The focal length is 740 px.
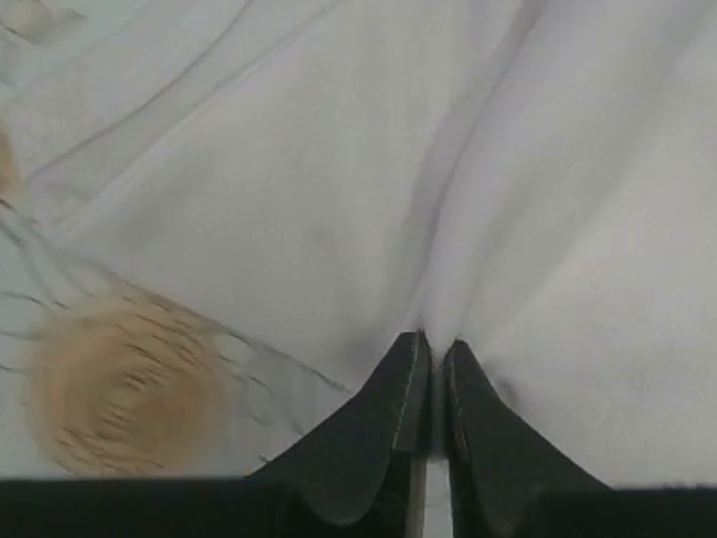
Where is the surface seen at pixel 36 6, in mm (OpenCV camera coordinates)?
(-61, -50, 146)

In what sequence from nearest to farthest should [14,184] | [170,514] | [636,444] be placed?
[170,514]
[14,184]
[636,444]

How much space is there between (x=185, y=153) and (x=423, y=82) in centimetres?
5.3

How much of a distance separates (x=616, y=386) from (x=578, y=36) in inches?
3.22

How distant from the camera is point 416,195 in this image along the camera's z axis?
0.164m

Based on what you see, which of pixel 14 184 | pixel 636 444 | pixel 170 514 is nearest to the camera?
pixel 170 514

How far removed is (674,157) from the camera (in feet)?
0.549

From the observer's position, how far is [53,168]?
151 mm

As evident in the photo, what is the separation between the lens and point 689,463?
0.175 m

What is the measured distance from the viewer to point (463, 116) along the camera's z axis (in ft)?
0.535

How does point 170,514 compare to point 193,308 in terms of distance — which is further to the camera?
point 193,308

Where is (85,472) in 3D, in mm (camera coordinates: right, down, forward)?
(-56, 42, 159)

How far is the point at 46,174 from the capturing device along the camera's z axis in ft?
0.495

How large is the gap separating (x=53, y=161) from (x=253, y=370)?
5.7cm

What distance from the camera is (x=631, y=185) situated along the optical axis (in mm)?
168

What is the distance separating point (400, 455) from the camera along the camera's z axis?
8.7cm

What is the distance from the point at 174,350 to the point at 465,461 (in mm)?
86

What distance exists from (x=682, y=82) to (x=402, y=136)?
2.61 inches

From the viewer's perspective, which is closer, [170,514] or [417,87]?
[170,514]

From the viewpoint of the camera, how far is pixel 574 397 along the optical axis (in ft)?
0.569

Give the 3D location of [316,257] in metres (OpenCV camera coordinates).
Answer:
(-0.009, -0.002, 0.162)

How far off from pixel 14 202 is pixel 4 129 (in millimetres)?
14
